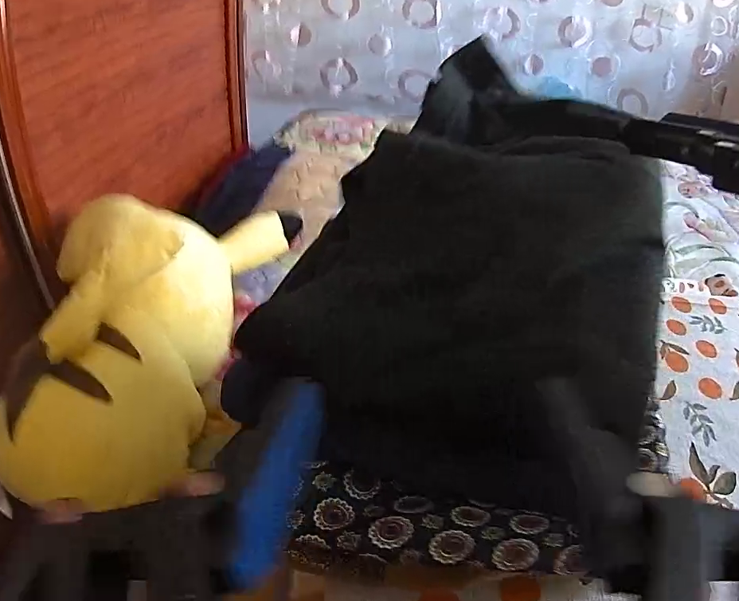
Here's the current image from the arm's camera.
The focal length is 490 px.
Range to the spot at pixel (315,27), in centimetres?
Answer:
The spot at pixel (315,27) lies at roughly 173.9 centimetres from the camera.
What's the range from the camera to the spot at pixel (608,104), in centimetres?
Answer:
The camera sees the spot at pixel (608,104) at a depth of 177.3 centimetres.
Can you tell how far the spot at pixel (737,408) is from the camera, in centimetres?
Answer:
The spot at pixel (737,408) is at a depth of 27.7 centimetres.
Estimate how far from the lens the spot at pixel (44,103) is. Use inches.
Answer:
From the viewpoint of this photo, the spot at pixel (44,103) is 17.7 inches away.
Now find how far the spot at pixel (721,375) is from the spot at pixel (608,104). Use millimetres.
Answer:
In the real scene, the spot at pixel (608,104) and the spot at pixel (721,375) are separated by 1873 millimetres, point to point.
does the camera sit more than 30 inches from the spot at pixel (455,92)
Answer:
Nope
